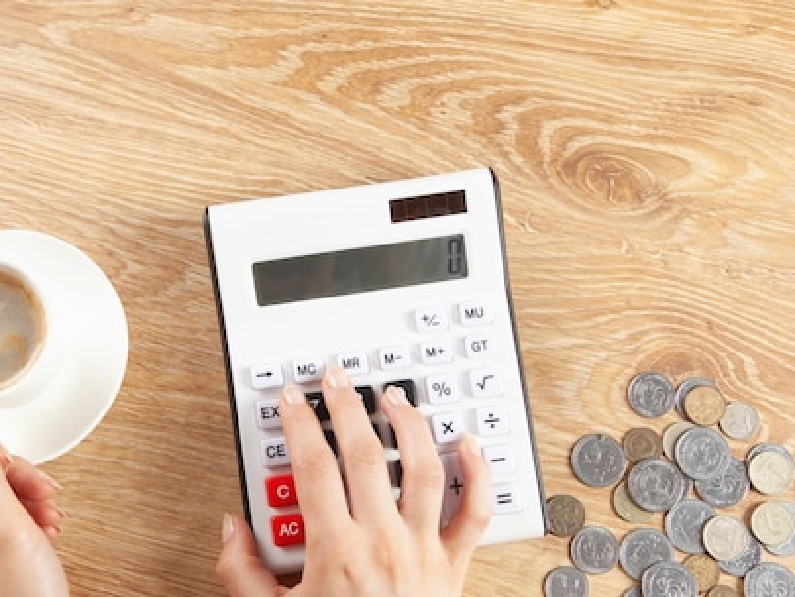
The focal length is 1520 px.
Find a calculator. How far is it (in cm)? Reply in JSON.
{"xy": [377, 330], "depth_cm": 71.9}
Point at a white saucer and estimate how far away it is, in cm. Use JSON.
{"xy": [75, 372], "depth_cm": 72.7}
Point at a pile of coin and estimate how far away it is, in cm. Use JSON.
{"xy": [689, 519], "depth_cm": 75.0}
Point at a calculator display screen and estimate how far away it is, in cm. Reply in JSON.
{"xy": [360, 270], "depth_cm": 72.1}
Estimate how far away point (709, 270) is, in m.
0.762
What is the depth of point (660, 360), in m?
0.757
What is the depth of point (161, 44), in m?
0.767
